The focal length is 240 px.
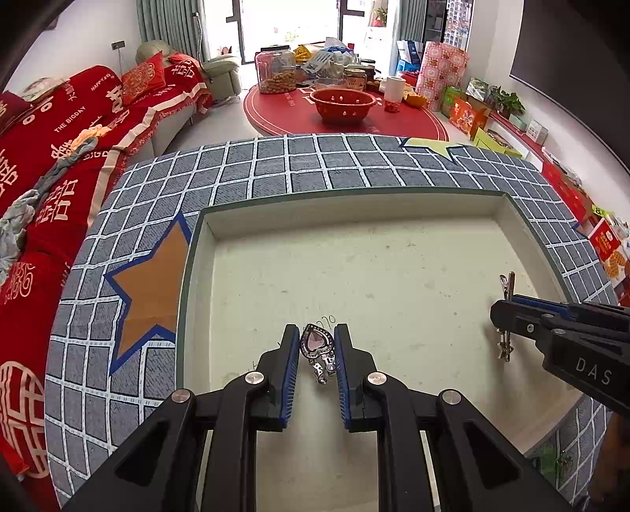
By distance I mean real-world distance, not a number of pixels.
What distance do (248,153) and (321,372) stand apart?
0.269 m

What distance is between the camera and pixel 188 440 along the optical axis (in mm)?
48

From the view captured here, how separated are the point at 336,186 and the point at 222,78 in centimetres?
223.7

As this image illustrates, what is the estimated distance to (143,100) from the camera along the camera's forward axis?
0.915 m

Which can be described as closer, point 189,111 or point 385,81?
point 385,81

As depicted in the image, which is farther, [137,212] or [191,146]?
[191,146]

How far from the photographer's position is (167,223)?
20.5cm

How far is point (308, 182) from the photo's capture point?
233 mm

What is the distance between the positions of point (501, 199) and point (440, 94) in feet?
8.006

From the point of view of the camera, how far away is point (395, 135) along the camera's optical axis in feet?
1.806

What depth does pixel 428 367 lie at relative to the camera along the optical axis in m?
0.133

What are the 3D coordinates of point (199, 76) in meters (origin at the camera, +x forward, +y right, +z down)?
(1.302, -0.939, -1.535)

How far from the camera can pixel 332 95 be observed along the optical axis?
1.950 feet

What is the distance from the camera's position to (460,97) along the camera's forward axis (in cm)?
154.4

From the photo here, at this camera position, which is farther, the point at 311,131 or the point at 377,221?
the point at 311,131

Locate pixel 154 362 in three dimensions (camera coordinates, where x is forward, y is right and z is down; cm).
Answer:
(13.3, -11.4, 6.5)

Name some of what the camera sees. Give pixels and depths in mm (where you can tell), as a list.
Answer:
- cream tray (393,212): 191 mm
- orange star (153,284): 168 mm
- pink stone (315,342): 131 mm
- checked cloth (275,169): 249 mm
- red sofa (59,138)
- red bowl (342,103)
